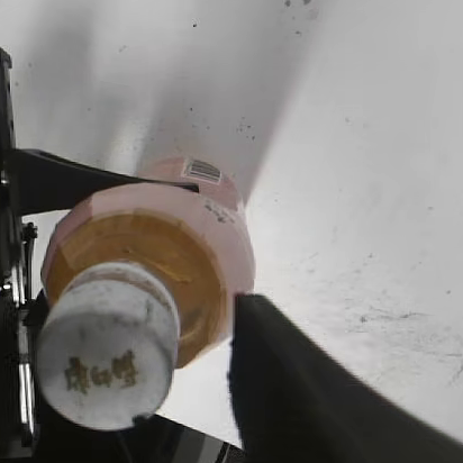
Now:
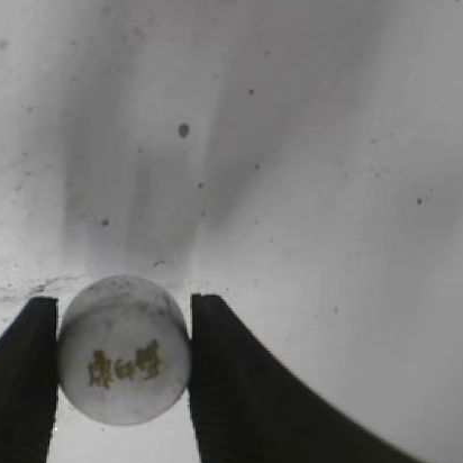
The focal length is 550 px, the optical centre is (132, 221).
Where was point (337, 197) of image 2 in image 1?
out of view
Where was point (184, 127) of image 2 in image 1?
out of view
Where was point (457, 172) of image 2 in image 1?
out of view
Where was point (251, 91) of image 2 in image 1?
out of view
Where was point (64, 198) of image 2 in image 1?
[435, 277]
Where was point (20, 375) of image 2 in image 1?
on the gripper
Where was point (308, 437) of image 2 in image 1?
on the gripper
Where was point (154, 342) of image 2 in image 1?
moved
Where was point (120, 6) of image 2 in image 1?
out of view
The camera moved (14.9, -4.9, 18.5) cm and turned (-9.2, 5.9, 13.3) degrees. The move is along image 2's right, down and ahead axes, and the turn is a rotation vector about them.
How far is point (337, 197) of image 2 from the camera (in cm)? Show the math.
Same point in image 1: out of view, so can't triangulate
Depth by eye ≈ 13.4 cm
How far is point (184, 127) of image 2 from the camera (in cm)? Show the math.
Same point in image 1: out of view, so can't triangulate
Depth by eye ≈ 12.8 cm
